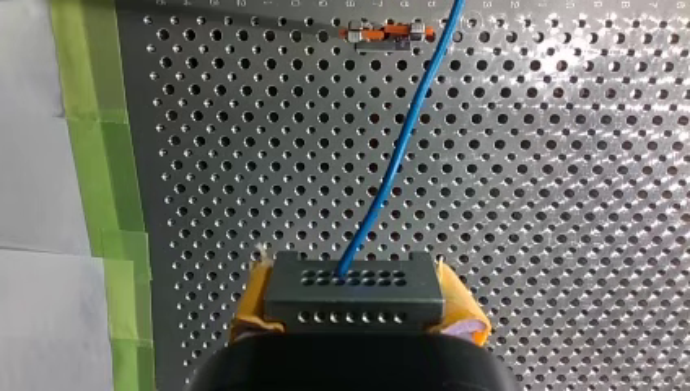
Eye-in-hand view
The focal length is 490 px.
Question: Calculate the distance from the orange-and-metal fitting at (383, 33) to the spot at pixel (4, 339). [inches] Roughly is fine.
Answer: About 19 inches apart.

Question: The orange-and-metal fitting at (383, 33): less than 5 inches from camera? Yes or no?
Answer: No.

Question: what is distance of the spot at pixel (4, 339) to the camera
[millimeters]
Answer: Estimated at 469 millimeters.

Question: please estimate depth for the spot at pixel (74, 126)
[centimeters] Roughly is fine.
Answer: It's roughly 39 centimeters from the lens.

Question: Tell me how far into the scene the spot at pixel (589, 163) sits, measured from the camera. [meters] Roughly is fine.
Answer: The camera is 0.40 meters from the spot at pixel (589, 163).

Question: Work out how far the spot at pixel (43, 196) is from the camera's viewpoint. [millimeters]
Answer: Around 413 millimeters.

